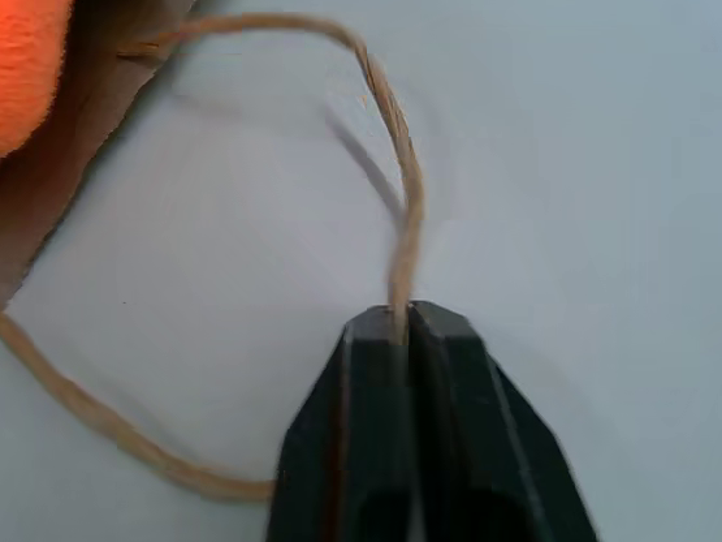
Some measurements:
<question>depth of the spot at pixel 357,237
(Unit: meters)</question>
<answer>0.109 meters.</answer>
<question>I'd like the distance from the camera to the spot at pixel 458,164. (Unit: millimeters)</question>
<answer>117 millimeters.</answer>
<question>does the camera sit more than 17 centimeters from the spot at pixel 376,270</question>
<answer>No.</answer>
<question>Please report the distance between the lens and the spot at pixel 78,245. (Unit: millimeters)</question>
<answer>111 millimeters.</answer>
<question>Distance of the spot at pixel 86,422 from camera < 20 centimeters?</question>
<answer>Yes.</answer>
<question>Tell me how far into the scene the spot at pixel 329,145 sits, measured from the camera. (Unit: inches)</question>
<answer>4.7 inches.</answer>
